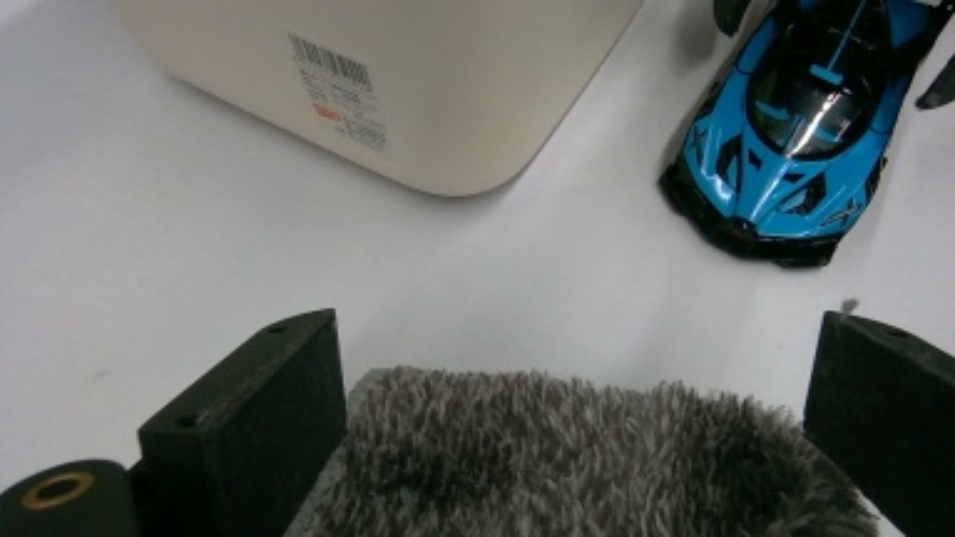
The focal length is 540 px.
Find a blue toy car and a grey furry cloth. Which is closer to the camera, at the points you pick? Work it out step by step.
Blue toy car: pixel (769, 177), depth ≈ 18.6 cm
Grey furry cloth: pixel (525, 483), depth ≈ 11.5 cm
Depths: 11.5 < 18.6
Closer to the camera: grey furry cloth
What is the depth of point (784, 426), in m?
0.10
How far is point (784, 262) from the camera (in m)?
0.20
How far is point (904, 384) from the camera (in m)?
0.07
